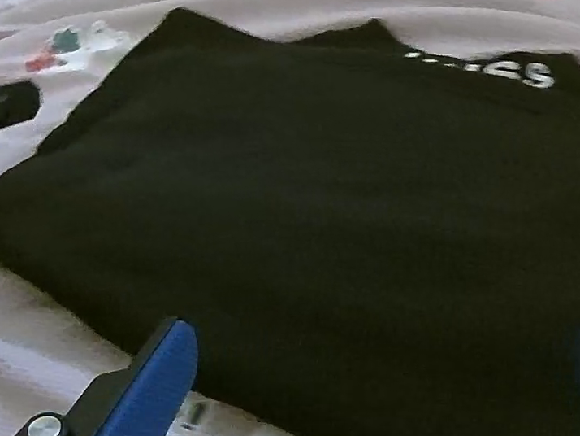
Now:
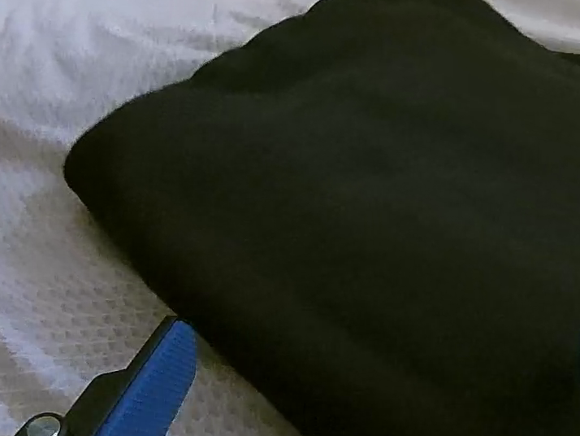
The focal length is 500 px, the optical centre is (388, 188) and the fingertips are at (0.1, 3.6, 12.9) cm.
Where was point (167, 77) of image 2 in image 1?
[19, 158]
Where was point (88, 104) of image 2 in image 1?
out of view
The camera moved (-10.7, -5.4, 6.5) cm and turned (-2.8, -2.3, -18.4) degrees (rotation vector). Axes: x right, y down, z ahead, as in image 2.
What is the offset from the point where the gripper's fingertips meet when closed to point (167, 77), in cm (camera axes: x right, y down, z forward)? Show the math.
In image 1: (19, 158)
Lens distortion: too large to triangulate
Estimated depth: about 20.3 cm
Right of the camera: about -9.8 cm
Down from the camera: about -4.9 cm
From the fingertips = (right, down, depth) - fingertips = (-9.8, -4.9, 20.3) - (0.1, 3.6, 12.9) = (-9.9, -8.5, 7.4) cm
Between the fingers? no
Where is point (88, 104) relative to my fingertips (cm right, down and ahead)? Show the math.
In image 1: out of view, so can't triangulate
Estimated depth: about 18.4 cm
Right of the camera: about -12.8 cm
Down from the camera: about -3.6 cm
From the fingertips = (right, down, depth) - fingertips = (-12.8, -3.6, 18.4) - (0.1, 3.6, 12.9) = (-12.9, -7.2, 5.5) cm
Between the fingers? no
